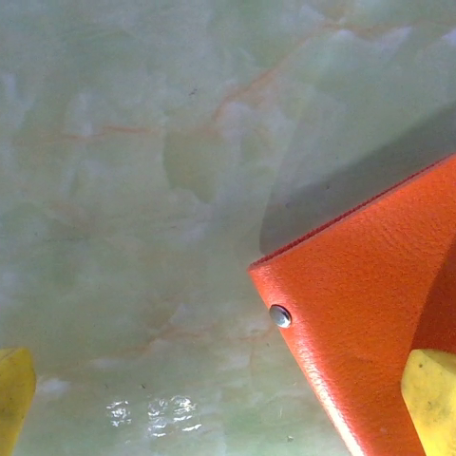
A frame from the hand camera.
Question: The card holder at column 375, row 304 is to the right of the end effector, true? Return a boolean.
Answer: true

